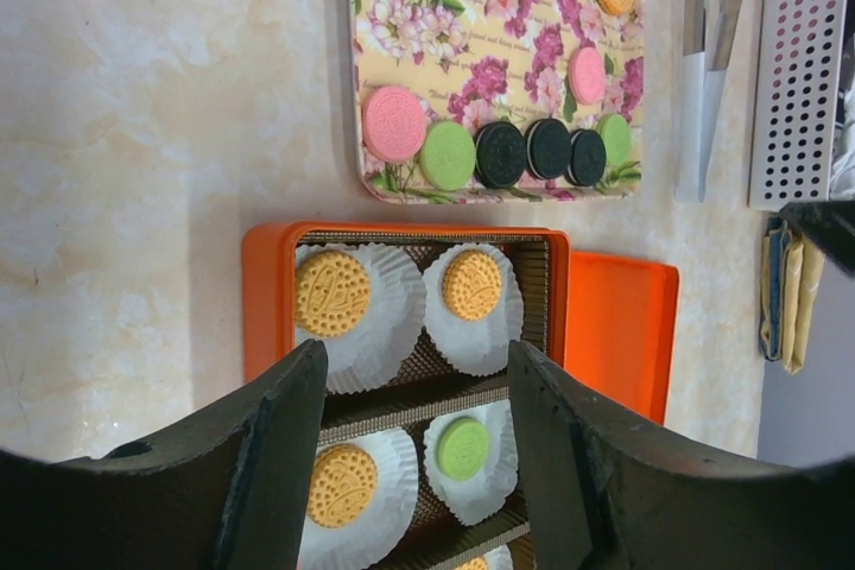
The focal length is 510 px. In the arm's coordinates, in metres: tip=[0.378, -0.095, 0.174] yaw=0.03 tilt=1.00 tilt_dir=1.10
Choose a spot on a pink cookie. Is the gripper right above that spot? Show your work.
Pink cookie: at (394, 125)
Where the gripper would land: (276, 319)
Offset right in the image ~ 0.087 m
Offset up in the image ~ 0.109 m
Image right, in the arm's axes = (cos(yaw), sin(yaw)) = (cos(0.03), sin(0.03)) = (1.000, 0.030)
Image up, in the arm's axes = (-sin(yaw), cos(yaw)) = (-0.030, 1.000)
Move = offset right * image right + offset up * image up = 0.087 * (1.000, 0.030) + 0.109 * (-0.030, 1.000) = (0.084, 0.112) m
Target = tip + move = (0.378, -0.095) + (0.084, 0.112) = (0.462, 0.017) m
Length of the move = sqrt(0.084**2 + 0.112**2) = 0.140 m
Lined up (within 0.02 m)? 0.140 >= 0.02, so no
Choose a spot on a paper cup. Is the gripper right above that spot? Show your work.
Paper cup: at (367, 353)
Where the gripper would land: (276, 319)
Offset right in the image ~ 0.073 m
Offset up in the image ~ -0.028 m
Image right, in the arm's axes = (cos(yaw), sin(yaw)) = (cos(0.03), sin(0.03)) = (1.000, 0.030)
Image up, in the arm's axes = (-sin(yaw), cos(yaw)) = (-0.030, 1.000)
Move = offset right * image right + offset up * image up = 0.073 * (1.000, 0.030) + (-0.028) * (-0.030, 1.000) = (0.074, -0.026) m
Target = tip + move = (0.378, -0.095) + (0.074, -0.026) = (0.452, -0.121) m
Length of the move = sqrt(0.074**2 + (-0.026)**2) = 0.078 m
Lined up (within 0.02 m)? 0.078 >= 0.02, so no
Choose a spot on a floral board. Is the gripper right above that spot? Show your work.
Floral board: at (475, 52)
Where the gripper would land: (276, 319)
Offset right in the image ~ 0.155 m
Offset up in the image ~ 0.170 m
Image right, in the arm's axes = (cos(yaw), sin(yaw)) = (cos(0.03), sin(0.03)) = (1.000, 0.030)
Image up, in the arm's axes = (-sin(yaw), cos(yaw)) = (-0.030, 1.000)
Move = offset right * image right + offset up * image up = 0.155 * (1.000, 0.030) + 0.170 * (-0.030, 1.000) = (0.150, 0.175) m
Target = tip + move = (0.378, -0.095) + (0.150, 0.175) = (0.528, 0.080) m
Length of the move = sqrt(0.150**2 + 0.175**2) = 0.230 m
Lined up (within 0.02 m)? 0.230 >= 0.02, so no
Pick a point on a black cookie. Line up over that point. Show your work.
Black cookie: at (500, 137)
Where the gripper would land: (276, 319)
Offset right in the image ~ 0.171 m
Offset up in the image ~ 0.114 m
Image right, in the arm's axes = (cos(yaw), sin(yaw)) = (cos(0.03), sin(0.03)) = (1.000, 0.030)
Image up, in the arm's axes = (-sin(yaw), cos(yaw)) = (-0.030, 1.000)
Move = offset right * image right + offset up * image up = 0.171 * (1.000, 0.030) + 0.114 * (-0.030, 1.000) = (0.168, 0.119) m
Target = tip + move = (0.378, -0.095) + (0.168, 0.119) = (0.546, 0.024) m
Length of the move = sqrt(0.168**2 + 0.119**2) = 0.206 m
Lined up already (within 0.02 m)? 0.206 >= 0.02, so no
